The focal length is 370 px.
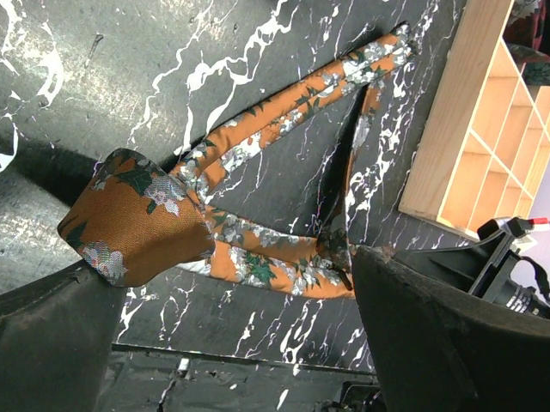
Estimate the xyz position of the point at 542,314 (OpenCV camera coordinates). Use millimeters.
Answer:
(276, 113, 402)

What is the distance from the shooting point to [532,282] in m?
0.432

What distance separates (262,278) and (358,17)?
0.804 feet

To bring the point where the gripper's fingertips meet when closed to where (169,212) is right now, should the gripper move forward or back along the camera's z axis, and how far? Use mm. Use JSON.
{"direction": "back", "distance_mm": 25}

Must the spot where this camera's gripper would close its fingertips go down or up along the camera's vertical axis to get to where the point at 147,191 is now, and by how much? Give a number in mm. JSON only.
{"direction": "up", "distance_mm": 24}

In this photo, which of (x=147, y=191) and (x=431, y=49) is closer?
(x=147, y=191)

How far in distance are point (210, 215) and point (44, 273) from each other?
0.373 feet

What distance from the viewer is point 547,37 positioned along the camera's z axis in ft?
1.642

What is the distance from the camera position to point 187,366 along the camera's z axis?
0.983 feet

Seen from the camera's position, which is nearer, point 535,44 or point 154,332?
point 154,332

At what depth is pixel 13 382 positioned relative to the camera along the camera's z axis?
7.1 cm

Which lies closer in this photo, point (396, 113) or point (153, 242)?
point (153, 242)

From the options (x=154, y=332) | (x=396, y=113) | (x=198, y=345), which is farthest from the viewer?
(x=396, y=113)

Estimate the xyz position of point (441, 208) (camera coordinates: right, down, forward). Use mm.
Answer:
(194, 3, 451)

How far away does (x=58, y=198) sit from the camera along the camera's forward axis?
0.196m

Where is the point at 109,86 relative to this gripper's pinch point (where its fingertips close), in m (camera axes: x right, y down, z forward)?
(-0.078, -0.086, 0.052)

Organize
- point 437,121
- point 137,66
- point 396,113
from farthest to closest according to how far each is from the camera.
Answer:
point 437,121 > point 396,113 > point 137,66

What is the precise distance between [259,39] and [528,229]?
0.382 m

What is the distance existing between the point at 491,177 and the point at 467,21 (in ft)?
0.821

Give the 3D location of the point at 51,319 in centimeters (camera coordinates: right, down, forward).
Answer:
(-5.4, 2.8, 8.6)

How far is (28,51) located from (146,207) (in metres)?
0.118

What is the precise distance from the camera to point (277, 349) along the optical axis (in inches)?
14.89

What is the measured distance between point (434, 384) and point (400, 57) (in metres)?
0.352

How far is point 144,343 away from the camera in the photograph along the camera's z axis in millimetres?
260

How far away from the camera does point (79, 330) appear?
3.95 inches

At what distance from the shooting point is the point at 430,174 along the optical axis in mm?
463

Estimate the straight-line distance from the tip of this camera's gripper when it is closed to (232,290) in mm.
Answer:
172
